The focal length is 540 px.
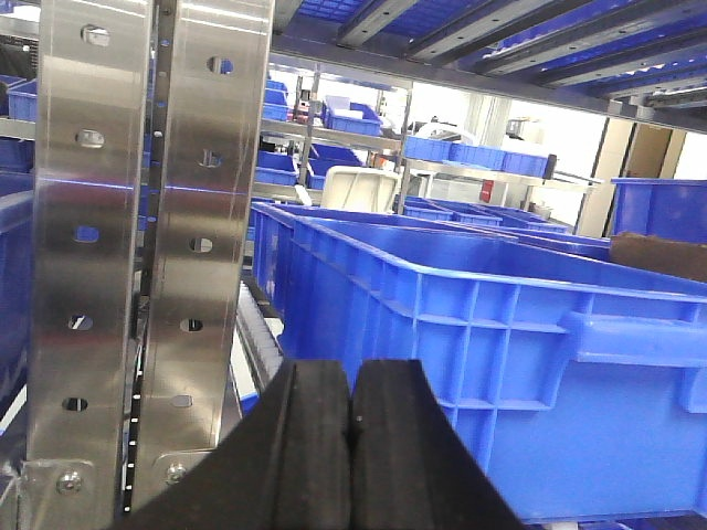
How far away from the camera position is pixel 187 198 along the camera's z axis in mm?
290

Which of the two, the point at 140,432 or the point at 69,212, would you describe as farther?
the point at 140,432

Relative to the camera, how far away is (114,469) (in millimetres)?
307

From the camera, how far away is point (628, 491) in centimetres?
37.5

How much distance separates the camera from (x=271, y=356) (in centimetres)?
58.3

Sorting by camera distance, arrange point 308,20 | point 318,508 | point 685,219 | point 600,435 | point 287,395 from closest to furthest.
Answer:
point 318,508, point 287,395, point 600,435, point 308,20, point 685,219

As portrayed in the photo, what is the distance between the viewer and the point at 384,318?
35.6 centimetres

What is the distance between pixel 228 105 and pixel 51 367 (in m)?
0.164

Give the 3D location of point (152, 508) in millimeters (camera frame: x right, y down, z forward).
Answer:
(-23, 32, 66)

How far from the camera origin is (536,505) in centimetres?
35.6

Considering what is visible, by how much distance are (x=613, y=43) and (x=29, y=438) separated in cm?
107.7

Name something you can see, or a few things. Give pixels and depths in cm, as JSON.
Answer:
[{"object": "blue bin", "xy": [497, 366], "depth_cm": 33.4}]

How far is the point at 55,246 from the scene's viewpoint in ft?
0.895

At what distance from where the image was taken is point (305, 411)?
0.093m

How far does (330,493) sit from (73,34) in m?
0.252

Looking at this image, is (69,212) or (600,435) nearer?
(69,212)

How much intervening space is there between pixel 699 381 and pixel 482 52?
2.893 feet

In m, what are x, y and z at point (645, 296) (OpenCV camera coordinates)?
(0.192, 0.035, 0.348)
